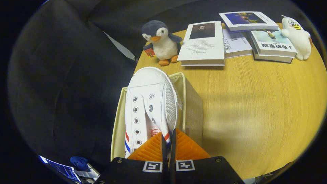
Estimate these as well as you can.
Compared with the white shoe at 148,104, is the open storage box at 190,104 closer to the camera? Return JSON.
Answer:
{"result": false}
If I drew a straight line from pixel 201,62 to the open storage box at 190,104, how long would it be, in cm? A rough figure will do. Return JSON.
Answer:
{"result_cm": 21}
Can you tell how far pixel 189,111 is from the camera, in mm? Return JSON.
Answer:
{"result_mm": 206}
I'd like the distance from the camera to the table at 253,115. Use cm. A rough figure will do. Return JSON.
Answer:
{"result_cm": 24}
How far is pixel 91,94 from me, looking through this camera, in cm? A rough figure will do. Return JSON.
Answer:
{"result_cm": 70}
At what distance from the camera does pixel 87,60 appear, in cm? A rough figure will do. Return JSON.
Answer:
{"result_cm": 65}
